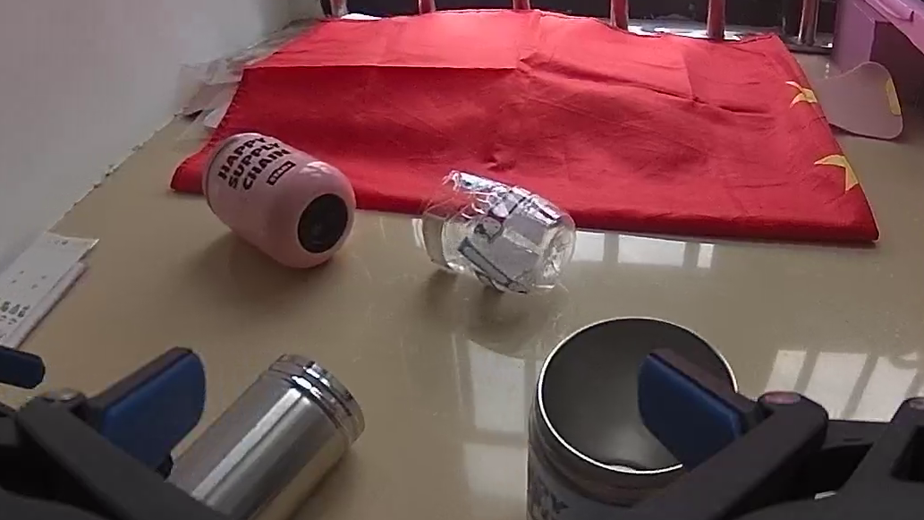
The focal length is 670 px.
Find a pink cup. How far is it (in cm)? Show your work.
Location: (279, 200)
Edge pixels: (253, 245), (300, 152)
Span in pixels = sqrt((300 - 253)^2 + (245 - 152)^2) = 104 px
True span ≈ 7.7 cm
Depth = focal length * true span / span in pixels = 670 * 7.7 / 104 = 49.6 cm
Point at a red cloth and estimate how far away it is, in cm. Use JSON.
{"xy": [662, 135], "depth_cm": 58.9}
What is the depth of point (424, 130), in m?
0.63
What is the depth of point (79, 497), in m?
0.07
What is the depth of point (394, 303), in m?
0.46
